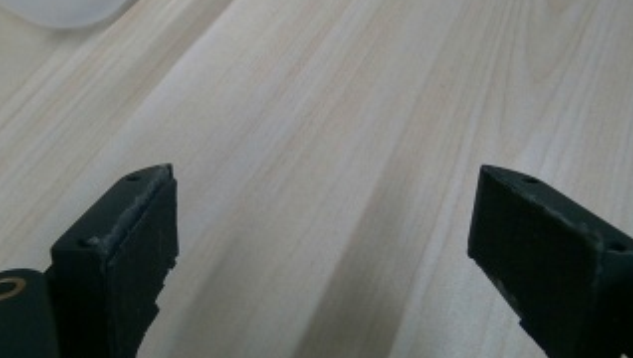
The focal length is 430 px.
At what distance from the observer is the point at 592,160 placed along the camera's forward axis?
0.540 ft

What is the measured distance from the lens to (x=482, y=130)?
16.3 cm

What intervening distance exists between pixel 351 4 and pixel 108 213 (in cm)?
14.3

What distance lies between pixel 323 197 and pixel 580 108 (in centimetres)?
11.1

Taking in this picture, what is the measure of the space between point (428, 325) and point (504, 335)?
0.076ft

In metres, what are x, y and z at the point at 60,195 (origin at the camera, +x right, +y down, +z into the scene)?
(-0.079, 0.005, 0.128)

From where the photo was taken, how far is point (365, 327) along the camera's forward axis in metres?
0.128

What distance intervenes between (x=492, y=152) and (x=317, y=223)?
0.071 meters

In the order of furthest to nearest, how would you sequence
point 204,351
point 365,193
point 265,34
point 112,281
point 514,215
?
point 265,34 → point 365,193 → point 204,351 → point 514,215 → point 112,281

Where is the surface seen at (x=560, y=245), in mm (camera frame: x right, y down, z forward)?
(41, 11, 76)

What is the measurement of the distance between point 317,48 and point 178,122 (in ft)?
0.201

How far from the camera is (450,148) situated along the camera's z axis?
0.517ft

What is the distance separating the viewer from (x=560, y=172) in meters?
0.160

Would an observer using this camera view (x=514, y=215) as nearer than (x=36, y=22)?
Yes

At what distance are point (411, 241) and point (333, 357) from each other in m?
0.043

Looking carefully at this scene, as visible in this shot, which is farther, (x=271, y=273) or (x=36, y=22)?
(x=36, y=22)

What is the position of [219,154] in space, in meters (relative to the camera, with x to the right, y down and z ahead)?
(-0.032, -0.008, 0.143)

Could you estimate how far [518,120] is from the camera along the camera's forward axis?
16.7 centimetres

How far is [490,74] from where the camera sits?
17.5cm

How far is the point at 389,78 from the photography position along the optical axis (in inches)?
6.55

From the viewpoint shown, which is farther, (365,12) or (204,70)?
(365,12)

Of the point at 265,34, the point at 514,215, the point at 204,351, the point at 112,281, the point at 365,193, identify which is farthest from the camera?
the point at 265,34

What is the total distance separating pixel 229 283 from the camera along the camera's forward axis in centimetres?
12.7
